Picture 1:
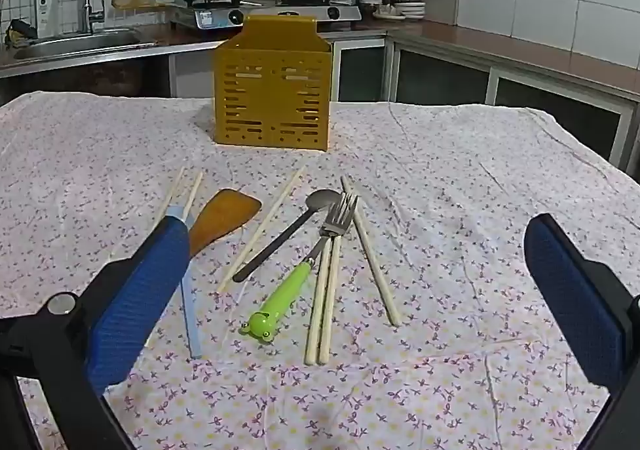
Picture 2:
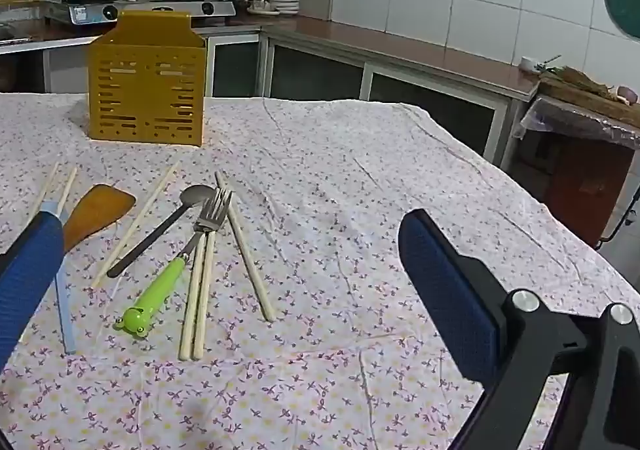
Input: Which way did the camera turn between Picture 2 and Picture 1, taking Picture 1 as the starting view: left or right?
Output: right
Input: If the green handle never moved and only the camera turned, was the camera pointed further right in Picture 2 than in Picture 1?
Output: yes
